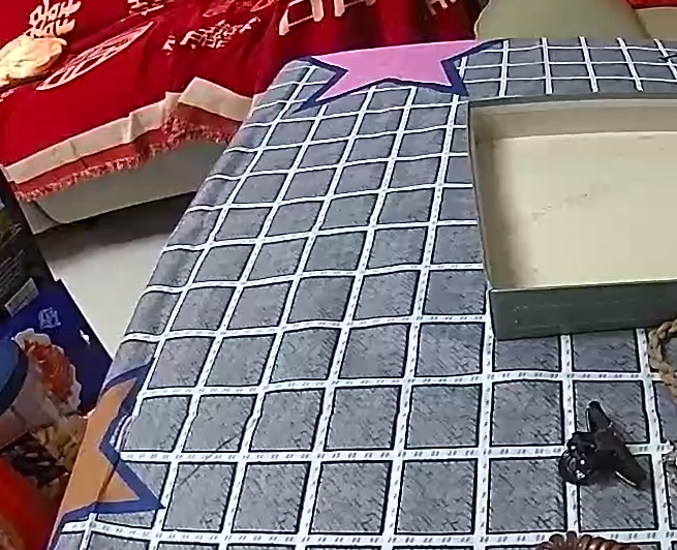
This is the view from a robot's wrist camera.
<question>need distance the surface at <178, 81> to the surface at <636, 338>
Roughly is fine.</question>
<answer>42 inches</answer>
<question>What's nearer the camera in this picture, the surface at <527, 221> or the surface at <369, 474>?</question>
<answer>the surface at <369, 474></answer>
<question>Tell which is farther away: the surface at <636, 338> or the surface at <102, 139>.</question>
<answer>the surface at <102, 139></answer>
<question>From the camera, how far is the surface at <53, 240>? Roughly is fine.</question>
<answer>64 inches</answer>
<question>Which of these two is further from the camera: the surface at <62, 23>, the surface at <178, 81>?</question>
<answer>the surface at <62, 23></answer>
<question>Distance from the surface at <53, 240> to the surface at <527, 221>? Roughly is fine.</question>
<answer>60 inches</answer>
